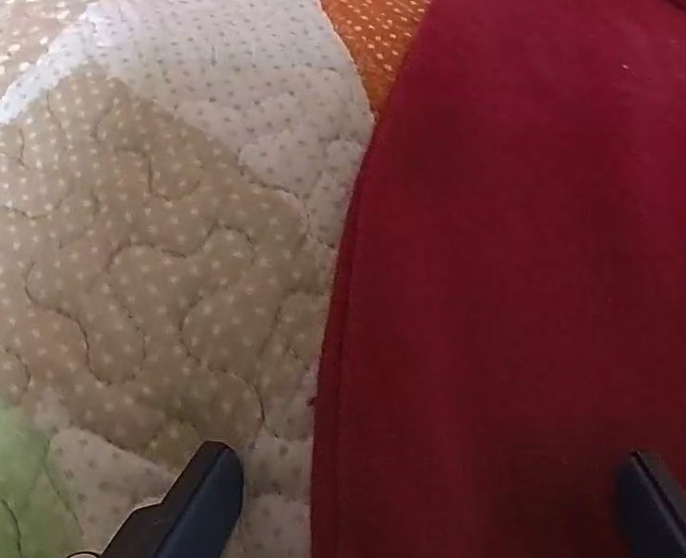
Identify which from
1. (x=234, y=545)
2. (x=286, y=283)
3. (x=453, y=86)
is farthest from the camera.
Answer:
(x=453, y=86)

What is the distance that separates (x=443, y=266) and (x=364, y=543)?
63 mm

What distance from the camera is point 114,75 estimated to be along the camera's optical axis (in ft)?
0.512

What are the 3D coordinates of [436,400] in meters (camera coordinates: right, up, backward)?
(0.018, -0.024, -0.110)

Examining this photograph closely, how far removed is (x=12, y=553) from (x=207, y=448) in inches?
1.98

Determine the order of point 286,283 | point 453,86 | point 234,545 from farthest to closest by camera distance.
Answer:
point 453,86 > point 286,283 > point 234,545

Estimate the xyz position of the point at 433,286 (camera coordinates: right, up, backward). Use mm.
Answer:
(20, -2, -124)

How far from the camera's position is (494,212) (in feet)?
0.450

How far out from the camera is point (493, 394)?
0.370ft

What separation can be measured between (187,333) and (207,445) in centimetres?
2.8

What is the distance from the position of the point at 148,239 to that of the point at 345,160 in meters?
0.056

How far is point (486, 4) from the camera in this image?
0.190 metres

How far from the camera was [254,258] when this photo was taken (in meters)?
0.135

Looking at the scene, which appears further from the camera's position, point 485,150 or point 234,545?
point 485,150

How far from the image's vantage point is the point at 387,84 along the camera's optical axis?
16.8 centimetres

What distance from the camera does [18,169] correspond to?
0.136 m

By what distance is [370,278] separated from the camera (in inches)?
4.83

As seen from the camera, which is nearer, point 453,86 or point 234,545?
point 234,545

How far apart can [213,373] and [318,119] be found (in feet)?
0.254

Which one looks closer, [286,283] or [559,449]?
[559,449]

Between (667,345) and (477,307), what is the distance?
0.051 m

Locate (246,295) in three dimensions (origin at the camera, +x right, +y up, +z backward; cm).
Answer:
(-2.2, -0.4, -13.0)

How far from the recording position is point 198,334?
0.406 ft
